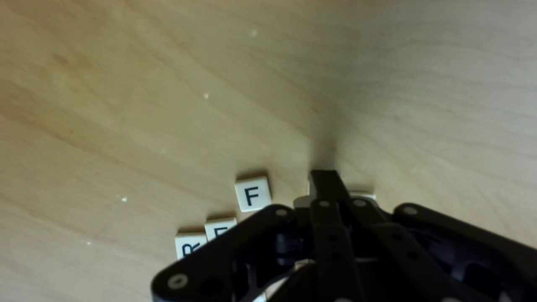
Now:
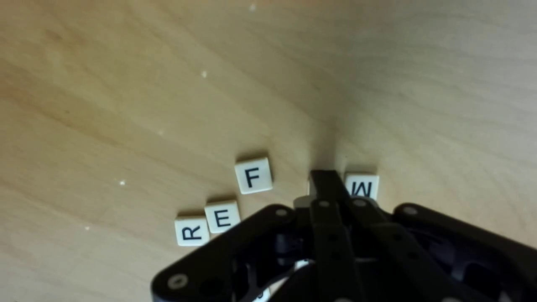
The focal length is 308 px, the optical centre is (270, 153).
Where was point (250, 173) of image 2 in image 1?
[249, 192]
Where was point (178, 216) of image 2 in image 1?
[178, 233]
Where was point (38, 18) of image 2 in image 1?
[46, 42]
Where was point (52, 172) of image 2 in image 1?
[55, 189]
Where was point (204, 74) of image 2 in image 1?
[206, 97]
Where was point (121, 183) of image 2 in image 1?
[123, 199]
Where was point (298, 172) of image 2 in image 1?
[297, 190]
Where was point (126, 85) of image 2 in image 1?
[129, 107]
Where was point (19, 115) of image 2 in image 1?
[24, 135]
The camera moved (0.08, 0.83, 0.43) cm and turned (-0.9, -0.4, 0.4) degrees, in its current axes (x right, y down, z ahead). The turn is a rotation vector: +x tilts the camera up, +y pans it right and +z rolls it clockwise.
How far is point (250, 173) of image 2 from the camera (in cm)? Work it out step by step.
Match in image 1: (249, 192)
Lens distortion: small
Without the rotation = (249, 192) rotated by (0.9, 0.4, -0.4) degrees = (251, 187)
Parallax in y = 187 - 173 = 14 px
Pixels from centre = 187 - 153 = 34 px
Depth = (focal length * move down - pixels from centre * move ahead) / parallax = (308 * 0.83 - 34 * 0.43) / 14 = (255.64 - 14.62) / 14 = 241.02 / 14 = 17.2 cm
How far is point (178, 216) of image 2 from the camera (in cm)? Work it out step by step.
Match in image 1: (178, 233)
Lens distortion: small
Without the rotation = (178, 233) rotated by (0.9, 0.4, -0.4) degrees = (181, 228)
Parallax in y = 228 - 216 = 12 px
Pixels from centre = 228 - 153 = 75 px
Depth = (focal length * move down - pixels from centre * move ahead) / parallax = (308 * 0.83 - 75 * 0.43) / 12 = (255.64 - 32.25) / 12 = 223.39 / 12 = 18.6 cm
